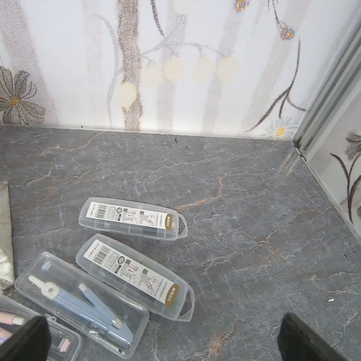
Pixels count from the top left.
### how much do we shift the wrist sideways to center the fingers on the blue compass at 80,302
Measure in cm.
8.5 centimeters left.

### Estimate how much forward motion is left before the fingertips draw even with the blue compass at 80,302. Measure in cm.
Roughly 11.0 centimeters.

